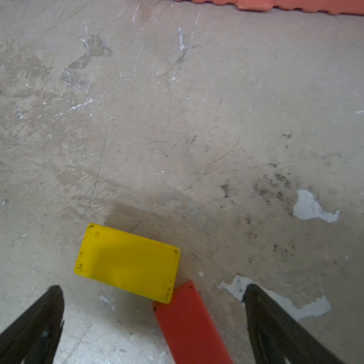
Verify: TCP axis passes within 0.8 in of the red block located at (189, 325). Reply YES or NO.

NO

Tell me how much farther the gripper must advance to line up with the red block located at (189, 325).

Approximately 11 mm

